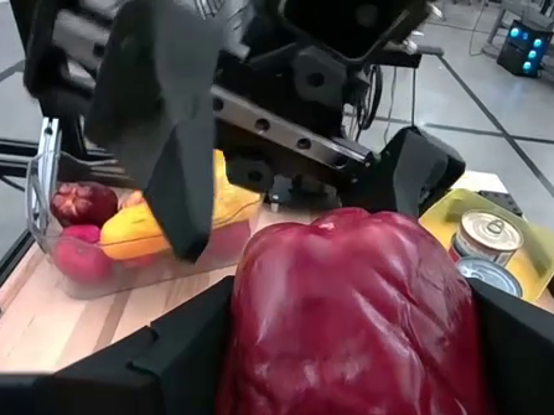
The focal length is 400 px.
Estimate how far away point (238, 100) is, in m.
0.16
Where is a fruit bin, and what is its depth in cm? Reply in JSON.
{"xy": [98, 276], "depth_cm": 45.5}
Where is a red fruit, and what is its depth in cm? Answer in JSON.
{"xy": [84, 203], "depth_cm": 47.3}
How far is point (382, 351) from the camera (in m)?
0.07
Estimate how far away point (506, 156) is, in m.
2.94
